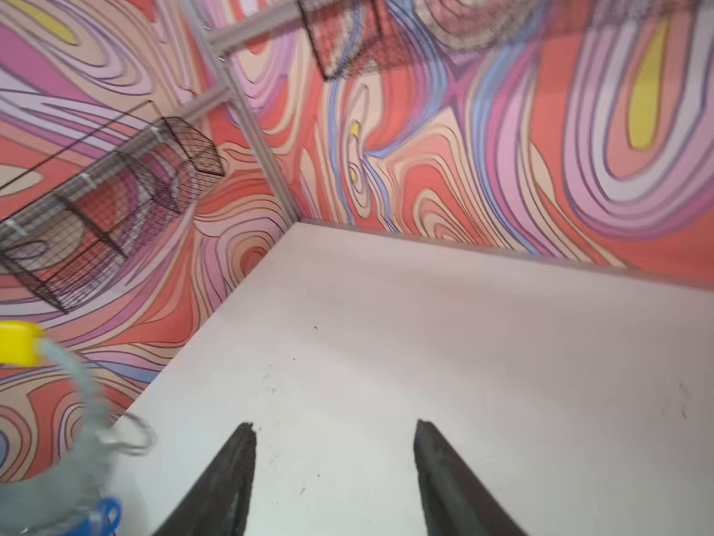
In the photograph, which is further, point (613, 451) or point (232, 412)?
point (232, 412)

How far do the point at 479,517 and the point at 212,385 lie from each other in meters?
0.643

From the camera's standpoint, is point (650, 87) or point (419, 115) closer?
point (650, 87)

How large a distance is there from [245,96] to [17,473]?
34.85 inches

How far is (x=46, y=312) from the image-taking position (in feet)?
1.710

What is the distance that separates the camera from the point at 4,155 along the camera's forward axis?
0.441 meters

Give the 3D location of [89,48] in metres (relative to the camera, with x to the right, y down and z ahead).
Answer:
(-0.487, -0.375, 0.507)

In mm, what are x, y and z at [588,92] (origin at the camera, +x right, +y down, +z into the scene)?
(298, -213, 419)

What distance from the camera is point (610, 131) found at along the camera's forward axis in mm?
433

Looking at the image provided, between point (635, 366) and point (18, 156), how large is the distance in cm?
96.4

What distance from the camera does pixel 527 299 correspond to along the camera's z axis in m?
0.526

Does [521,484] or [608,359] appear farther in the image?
[608,359]

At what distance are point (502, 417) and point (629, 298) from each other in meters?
0.261

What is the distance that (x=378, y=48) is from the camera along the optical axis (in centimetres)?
51.6

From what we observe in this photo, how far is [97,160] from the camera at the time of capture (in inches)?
20.65

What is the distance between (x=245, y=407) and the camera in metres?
0.536

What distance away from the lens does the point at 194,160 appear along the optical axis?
0.672m

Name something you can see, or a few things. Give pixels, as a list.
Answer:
- ring (34, 493)
